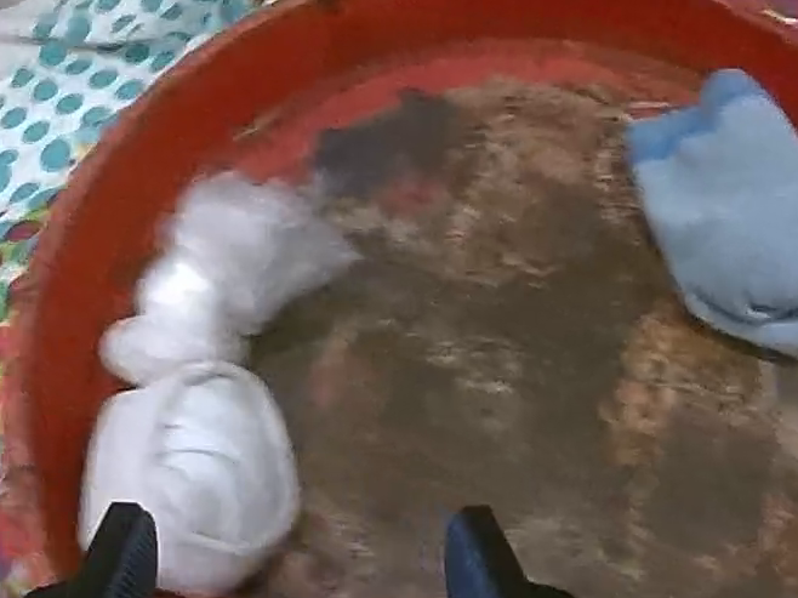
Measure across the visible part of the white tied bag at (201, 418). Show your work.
True size ≈ 11.4 cm
Endpoints: (164, 594), (252, 182)
Size in pixels = √((252 - 164)² + (594 - 182)²) = 421 px
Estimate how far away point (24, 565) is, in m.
0.167
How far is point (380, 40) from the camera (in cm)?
28.4
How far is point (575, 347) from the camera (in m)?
0.218
